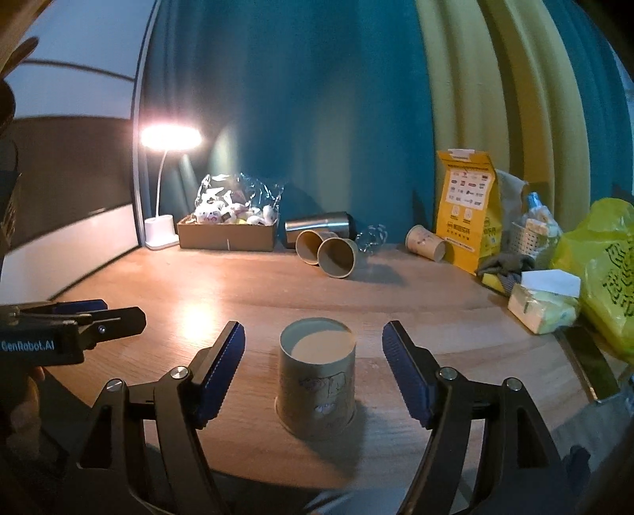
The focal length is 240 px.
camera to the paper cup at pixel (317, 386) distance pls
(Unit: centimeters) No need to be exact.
14

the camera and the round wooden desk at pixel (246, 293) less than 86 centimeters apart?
Yes

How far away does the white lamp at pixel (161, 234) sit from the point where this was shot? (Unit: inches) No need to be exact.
23

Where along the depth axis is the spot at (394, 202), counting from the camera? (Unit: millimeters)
621

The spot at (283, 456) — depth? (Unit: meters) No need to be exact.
0.14

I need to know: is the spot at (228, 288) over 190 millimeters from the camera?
Yes

